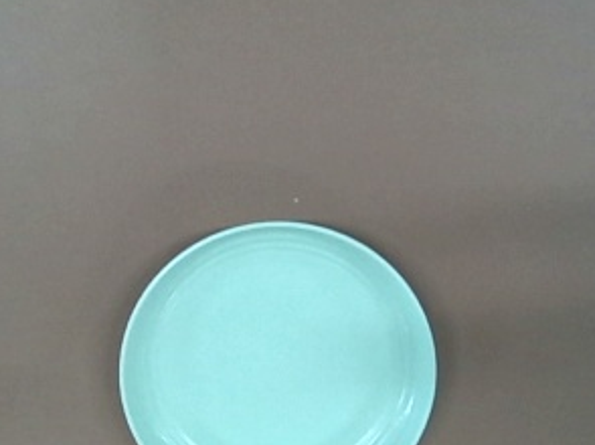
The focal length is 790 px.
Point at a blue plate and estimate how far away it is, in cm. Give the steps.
Position in the image: (282, 354)
Opposite edges: (120, 372), (436, 372)
Span in pixels = 436 - 120 = 316 px
Real span ~ 19.7 cm
Depth = focal length * real span / span in pixels = 790 * 19.7 / 316 = 49.2 cm
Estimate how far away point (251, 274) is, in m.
0.50
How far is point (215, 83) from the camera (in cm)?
47.8
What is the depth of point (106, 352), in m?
0.51
